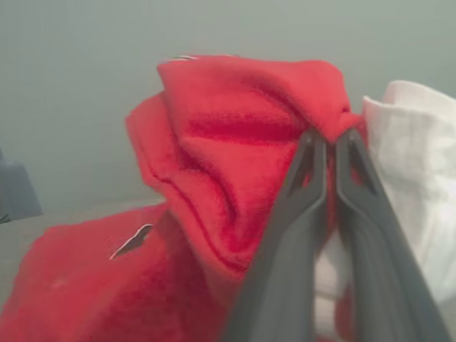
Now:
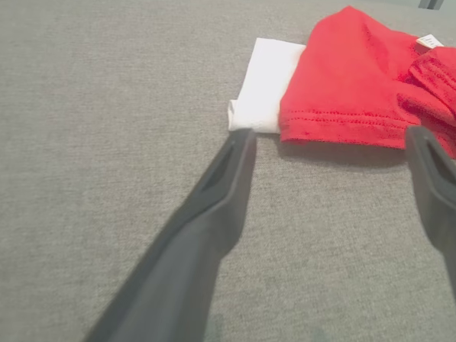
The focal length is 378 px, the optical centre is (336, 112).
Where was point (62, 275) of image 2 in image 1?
out of view
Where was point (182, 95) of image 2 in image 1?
out of view
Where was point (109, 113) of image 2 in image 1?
out of view
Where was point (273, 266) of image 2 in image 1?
out of view
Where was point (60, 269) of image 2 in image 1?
out of view
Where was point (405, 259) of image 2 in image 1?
out of view
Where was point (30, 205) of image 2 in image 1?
out of view
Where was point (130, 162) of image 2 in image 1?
out of view
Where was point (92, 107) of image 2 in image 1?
out of view
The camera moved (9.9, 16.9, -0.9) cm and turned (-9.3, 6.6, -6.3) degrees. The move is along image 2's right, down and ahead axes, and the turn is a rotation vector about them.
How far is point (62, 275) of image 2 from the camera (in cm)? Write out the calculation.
Match in image 1: out of view, so can't triangulate
Depth ≈ 15.2 cm
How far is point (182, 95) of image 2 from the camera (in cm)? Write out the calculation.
Match in image 1: out of view, so can't triangulate
Depth ≈ 24.6 cm
